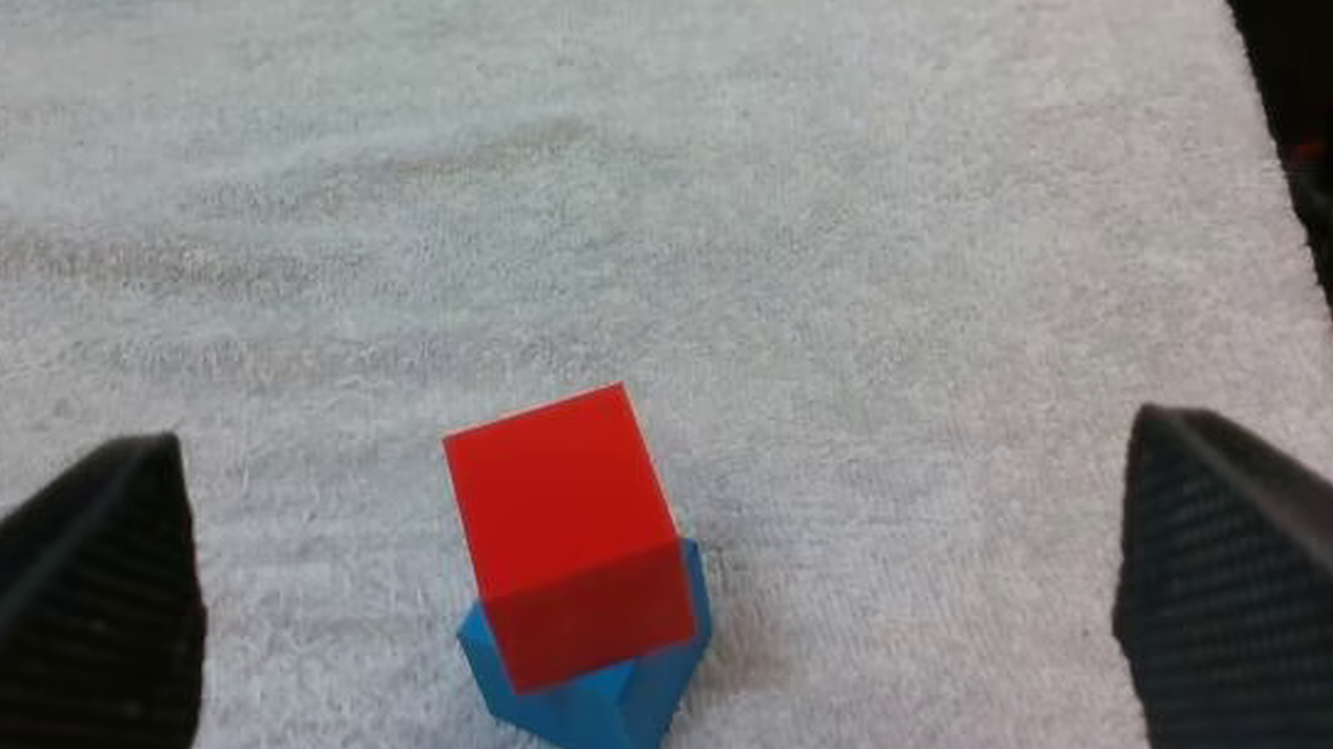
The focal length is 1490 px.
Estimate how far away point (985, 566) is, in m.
0.346
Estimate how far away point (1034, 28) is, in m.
0.466
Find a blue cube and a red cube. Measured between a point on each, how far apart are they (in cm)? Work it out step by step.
Blue cube: at (607, 713), depth ≈ 30.3 cm
Red cube: at (573, 546), depth ≈ 28.1 cm
Offset across the image ≈ 3.9 cm
Depth offset = 30.3 - 28.1 = 2.2 cm
Total distance = √(offset across the image² + depth offset²) = √(3.9² + 2.2²) = 4.5 cm
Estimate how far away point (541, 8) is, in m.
0.504
